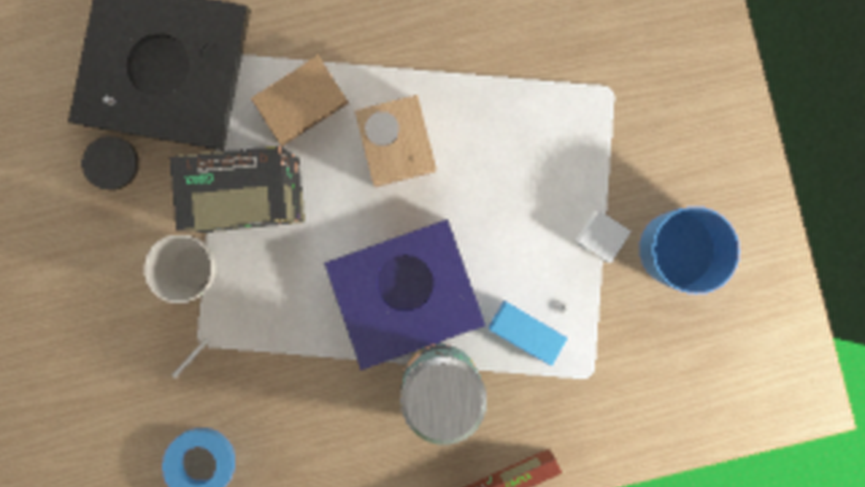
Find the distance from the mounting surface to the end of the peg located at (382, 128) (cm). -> approximately 1.8 centimeters
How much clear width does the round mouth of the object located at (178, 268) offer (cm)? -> approximately 5.3 centimeters
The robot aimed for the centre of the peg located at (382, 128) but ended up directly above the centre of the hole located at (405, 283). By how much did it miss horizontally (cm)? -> approximately 12.9 centimeters
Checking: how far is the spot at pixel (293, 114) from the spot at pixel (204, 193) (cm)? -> approximately 15.2 centimeters
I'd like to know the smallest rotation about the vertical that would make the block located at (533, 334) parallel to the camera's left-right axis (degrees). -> approximately 30 degrees
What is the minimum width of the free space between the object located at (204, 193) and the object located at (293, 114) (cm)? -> approximately 1.2 centimeters
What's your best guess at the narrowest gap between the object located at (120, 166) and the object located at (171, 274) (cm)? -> approximately 6.9 centimeters
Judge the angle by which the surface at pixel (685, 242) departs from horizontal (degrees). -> approximately 0 degrees
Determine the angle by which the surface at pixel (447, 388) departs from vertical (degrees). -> approximately 90 degrees
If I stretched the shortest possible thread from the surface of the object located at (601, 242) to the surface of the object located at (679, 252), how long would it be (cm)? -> approximately 1.4 centimeters
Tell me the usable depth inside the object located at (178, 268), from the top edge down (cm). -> approximately 6.2 centimeters
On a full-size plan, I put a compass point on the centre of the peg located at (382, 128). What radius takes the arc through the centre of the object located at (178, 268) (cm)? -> approximately 20.0 centimeters
